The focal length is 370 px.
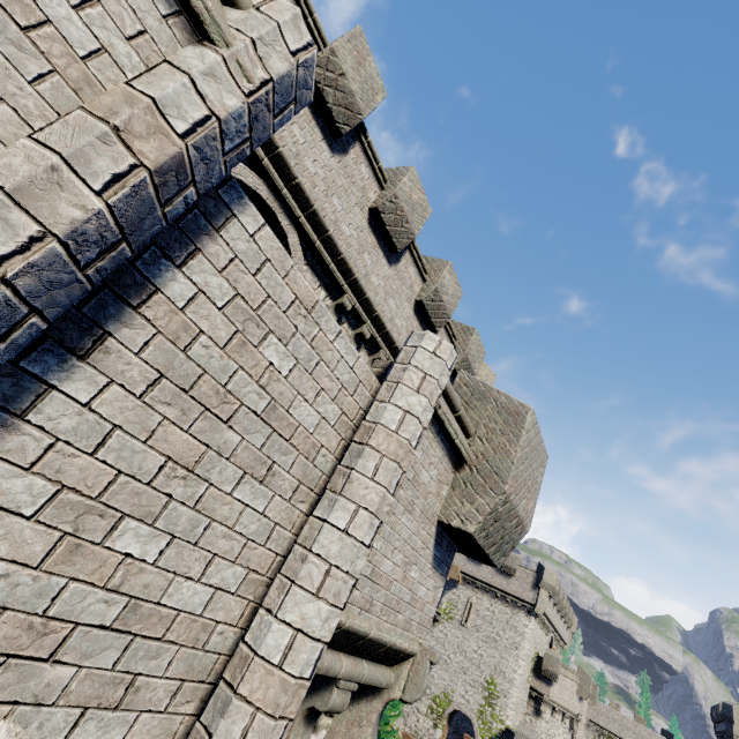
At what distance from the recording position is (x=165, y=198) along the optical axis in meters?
1.83

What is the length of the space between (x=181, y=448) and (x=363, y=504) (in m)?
1.53

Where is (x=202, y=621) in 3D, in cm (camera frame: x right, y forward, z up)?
(-118, 262, -179)

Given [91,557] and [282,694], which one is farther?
[282,694]

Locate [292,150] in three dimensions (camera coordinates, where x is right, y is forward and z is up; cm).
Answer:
(-151, 725, 429)

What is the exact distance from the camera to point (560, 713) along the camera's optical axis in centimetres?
3319

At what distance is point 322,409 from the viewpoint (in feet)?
11.0

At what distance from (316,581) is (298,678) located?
0.61m

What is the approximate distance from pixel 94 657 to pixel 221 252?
8.33 ft

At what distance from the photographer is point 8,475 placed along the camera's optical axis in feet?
5.84

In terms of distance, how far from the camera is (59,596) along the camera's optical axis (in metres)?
1.97

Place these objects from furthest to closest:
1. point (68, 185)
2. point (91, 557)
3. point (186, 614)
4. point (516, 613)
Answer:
1. point (516, 613)
2. point (186, 614)
3. point (91, 557)
4. point (68, 185)

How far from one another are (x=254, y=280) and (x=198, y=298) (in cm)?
45

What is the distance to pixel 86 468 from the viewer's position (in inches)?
79.4

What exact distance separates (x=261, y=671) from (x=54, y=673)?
1.20 metres

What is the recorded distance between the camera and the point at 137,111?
5.25 ft

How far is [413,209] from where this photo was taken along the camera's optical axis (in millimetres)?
9688

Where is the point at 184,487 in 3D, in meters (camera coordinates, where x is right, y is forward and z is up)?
(-1.22, 2.44, -0.78)

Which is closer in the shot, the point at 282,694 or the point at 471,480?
the point at 282,694

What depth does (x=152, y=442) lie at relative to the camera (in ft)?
7.44

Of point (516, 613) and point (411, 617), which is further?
point (516, 613)

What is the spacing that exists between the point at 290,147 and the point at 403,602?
25.6 feet

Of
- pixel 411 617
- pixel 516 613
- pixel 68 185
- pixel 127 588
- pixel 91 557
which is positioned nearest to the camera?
pixel 68 185
